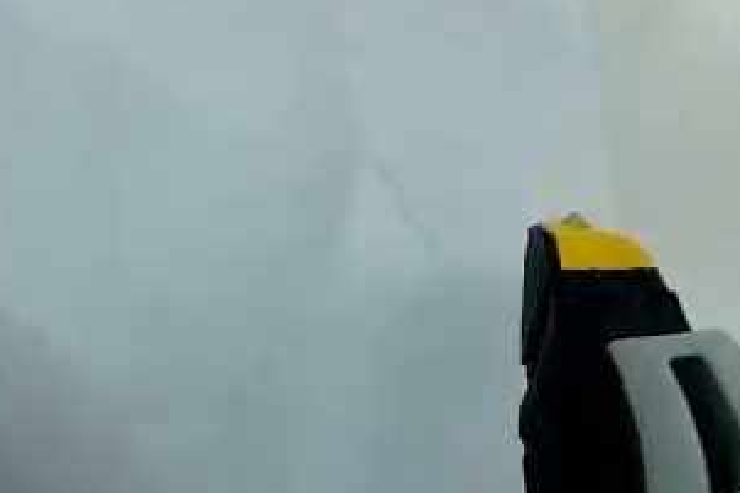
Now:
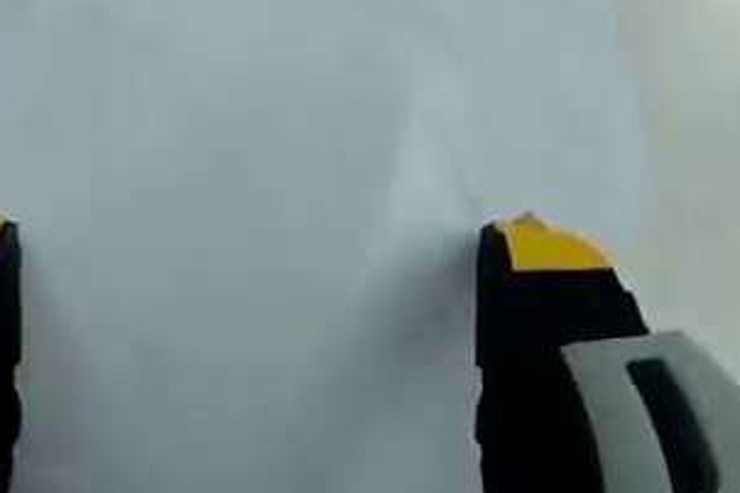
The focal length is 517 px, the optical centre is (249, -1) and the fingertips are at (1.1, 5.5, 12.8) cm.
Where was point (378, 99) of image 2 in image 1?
[345, 128]
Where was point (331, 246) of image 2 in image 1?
[303, 263]
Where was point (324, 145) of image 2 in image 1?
[293, 174]
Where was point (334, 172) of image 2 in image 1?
[304, 198]
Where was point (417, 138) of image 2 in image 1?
[384, 162]
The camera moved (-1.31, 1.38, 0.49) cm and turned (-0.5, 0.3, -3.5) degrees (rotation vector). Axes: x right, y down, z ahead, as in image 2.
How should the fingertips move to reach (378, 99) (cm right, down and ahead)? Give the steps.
Match in image 1: (345, 128)
Lens distortion: small
Corrected for the turn = (345, 128) rotated by (0.5, -0.3, 3.5) degrees = (334, 129)
Shift in x = 334 - 378 = -44 px
Pixels from centre = 334 - 249 = 85 px
Depth = (focal length * move right - pixels from centre * move ahead) / shift = (517 * (-1.31) - 85 * 0.49) / (-44) = (-677.27 - 41.65) / (-44) = -718.92 / (-44) = 16.3 cm
Right of the camera ~ 4.2 cm
Down from the camera ~ 3.3 cm
From the fingertips = (right, down, depth) - fingertips = (4.2, 3.3, 16.3) - (1.1, 5.5, 12.8) = (3.1, -2.2, 3.5) cm
Is that point where the fingertips would close? no
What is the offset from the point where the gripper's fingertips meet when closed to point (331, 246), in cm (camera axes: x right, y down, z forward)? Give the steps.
Match in image 1: (303, 263)
Lens distortion: too large to triangulate
Depth by eye ~ 11.5 cm
Right of the camera ~ 2.0 cm
Down from the camera ~ 6.0 cm
From the fingertips = (right, down, depth) - fingertips = (2.0, 6.0, 11.5) - (1.1, 5.5, 12.8) = (0.9, 0.5, -1.3) cm
Is that point where the fingertips would close? yes
